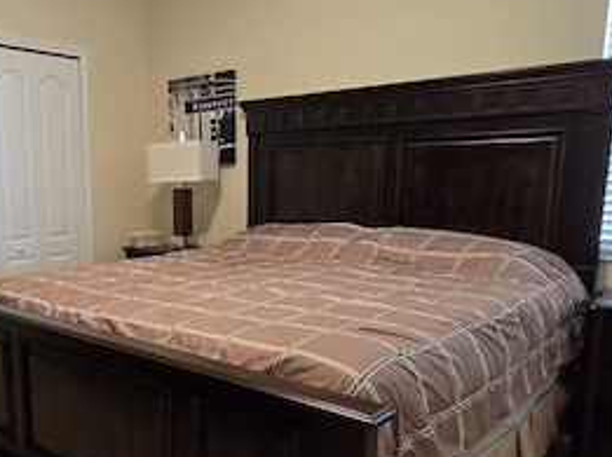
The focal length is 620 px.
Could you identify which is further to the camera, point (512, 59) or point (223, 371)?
point (512, 59)

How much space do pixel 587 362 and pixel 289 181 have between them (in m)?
1.93

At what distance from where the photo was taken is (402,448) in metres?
1.45

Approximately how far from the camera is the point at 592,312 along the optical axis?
259 centimetres

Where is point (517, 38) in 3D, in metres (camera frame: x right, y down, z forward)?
(0.93, -0.86, 3.27)

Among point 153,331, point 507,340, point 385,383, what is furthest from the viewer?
point 507,340

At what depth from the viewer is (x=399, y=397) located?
1453 millimetres

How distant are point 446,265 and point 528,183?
2.04 ft

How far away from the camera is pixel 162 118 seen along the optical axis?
182 inches

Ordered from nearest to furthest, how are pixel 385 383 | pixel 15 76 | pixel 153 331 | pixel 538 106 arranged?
pixel 385 383
pixel 153 331
pixel 538 106
pixel 15 76

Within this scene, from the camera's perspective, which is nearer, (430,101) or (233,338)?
(233,338)

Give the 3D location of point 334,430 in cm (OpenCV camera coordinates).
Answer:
(5, 43, 130)

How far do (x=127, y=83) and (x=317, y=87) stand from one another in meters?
1.52

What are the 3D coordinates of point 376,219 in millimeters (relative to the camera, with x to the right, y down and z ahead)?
(346, -29, 3572)

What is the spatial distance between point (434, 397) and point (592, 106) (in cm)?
196

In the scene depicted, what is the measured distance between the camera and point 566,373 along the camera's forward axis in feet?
9.58

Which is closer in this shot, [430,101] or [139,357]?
[139,357]

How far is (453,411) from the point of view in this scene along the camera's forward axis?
1.65 m

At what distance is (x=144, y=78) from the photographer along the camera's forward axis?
4.65 meters

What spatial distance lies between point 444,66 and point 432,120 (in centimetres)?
28

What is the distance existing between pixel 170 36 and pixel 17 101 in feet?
4.13

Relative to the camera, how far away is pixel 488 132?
3.30m

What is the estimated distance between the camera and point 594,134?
306 cm
